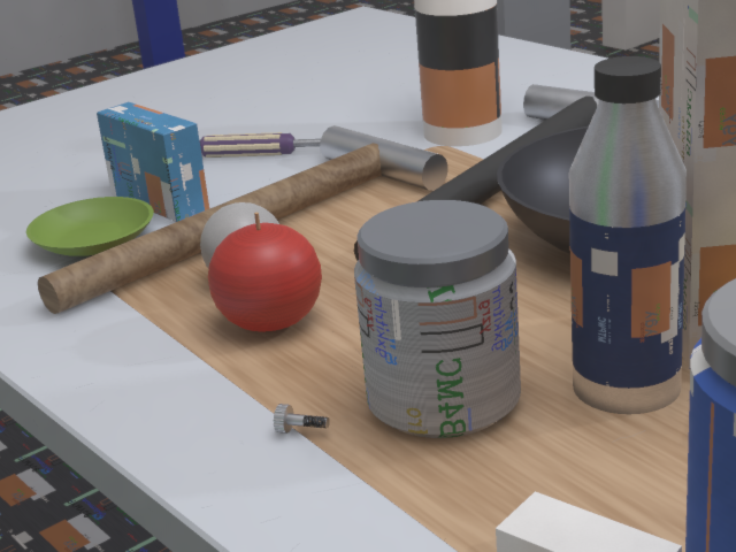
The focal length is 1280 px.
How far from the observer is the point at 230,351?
28.51 inches

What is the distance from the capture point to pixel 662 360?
24.42 inches

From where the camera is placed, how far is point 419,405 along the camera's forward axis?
613 mm

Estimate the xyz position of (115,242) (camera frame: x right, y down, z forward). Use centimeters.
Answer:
(-16.7, -2.2, 84.3)

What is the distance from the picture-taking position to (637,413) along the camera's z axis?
2.065 feet

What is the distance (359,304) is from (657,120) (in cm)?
16.4

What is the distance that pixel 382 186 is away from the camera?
929mm

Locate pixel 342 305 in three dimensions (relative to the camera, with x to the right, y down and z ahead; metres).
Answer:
(-0.015, 0.018, 0.764)

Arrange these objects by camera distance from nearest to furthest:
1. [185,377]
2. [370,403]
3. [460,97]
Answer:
[370,403], [185,377], [460,97]

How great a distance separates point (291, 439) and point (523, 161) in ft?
0.959

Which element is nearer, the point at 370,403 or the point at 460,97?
the point at 370,403

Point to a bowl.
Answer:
(90, 225)

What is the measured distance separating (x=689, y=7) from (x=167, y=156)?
407mm

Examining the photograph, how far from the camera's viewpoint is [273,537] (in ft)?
1.857

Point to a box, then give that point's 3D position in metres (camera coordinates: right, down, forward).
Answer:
(154, 159), at (-0.149, -0.082, 0.893)

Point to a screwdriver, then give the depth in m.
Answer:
(252, 144), 1.002 m

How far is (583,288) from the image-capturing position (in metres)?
0.614

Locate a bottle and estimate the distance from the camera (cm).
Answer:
(627,246), 59.0 cm

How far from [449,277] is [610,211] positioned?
0.080m

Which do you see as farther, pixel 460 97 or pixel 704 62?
pixel 460 97

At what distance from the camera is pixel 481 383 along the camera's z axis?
2.000ft
